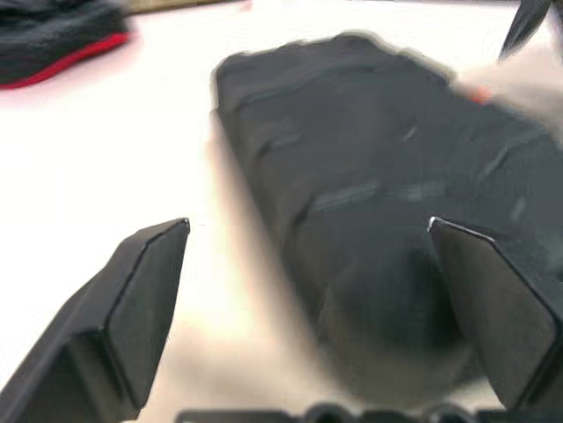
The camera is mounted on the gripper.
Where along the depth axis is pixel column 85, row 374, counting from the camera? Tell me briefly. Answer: About 2.4 in from the camera.
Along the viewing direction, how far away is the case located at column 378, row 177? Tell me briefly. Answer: It's 5.1 in away.
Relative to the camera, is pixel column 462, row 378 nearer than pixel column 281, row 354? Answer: Yes.
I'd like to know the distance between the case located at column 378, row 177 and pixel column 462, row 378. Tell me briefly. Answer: Looks like 2.8 in.
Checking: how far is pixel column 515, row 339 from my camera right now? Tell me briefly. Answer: It's roughly 2.6 in from the lens.
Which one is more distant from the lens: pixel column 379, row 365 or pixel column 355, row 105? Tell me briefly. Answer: Pixel column 355, row 105 is further away.
